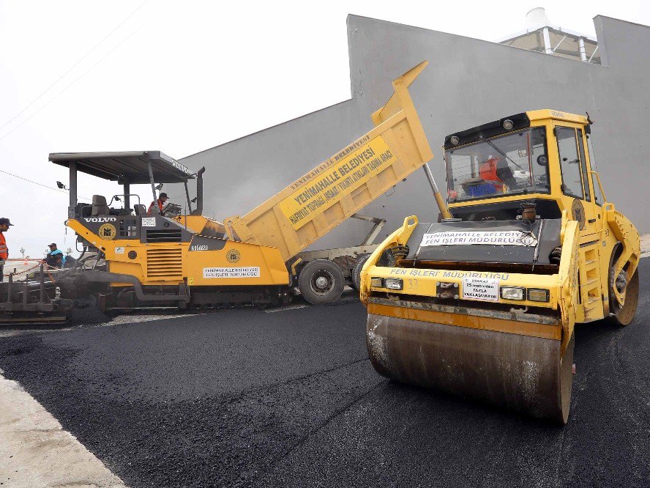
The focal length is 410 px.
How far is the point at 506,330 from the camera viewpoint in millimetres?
2154

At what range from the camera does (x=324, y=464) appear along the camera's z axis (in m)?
1.96

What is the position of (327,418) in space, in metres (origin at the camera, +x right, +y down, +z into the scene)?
(0.02, 1.04, 2.42)

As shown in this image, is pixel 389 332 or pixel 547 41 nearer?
pixel 389 332

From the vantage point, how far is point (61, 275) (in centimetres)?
596

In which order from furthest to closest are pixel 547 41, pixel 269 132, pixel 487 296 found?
pixel 547 41, pixel 269 132, pixel 487 296

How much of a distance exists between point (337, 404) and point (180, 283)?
406 centimetres

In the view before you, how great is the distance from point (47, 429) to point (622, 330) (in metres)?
4.80

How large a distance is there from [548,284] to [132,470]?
224 centimetres

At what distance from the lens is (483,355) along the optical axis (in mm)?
2199

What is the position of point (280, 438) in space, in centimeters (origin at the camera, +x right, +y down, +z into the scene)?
(-24, 106, 222)

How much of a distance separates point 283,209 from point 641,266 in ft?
23.0

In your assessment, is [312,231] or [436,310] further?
[312,231]

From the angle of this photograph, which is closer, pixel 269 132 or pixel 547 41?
pixel 269 132

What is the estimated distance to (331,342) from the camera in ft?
13.3

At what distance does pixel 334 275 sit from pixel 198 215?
2.59 metres

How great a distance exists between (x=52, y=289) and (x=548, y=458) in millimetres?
6328

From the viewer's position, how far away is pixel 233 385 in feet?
10.0

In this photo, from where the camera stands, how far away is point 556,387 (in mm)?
1995

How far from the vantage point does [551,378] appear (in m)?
2.00

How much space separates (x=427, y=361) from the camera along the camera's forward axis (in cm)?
243

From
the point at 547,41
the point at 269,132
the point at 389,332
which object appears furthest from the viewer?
the point at 547,41

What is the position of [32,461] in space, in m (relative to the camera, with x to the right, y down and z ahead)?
(-1.51, 1.12, 2.12)
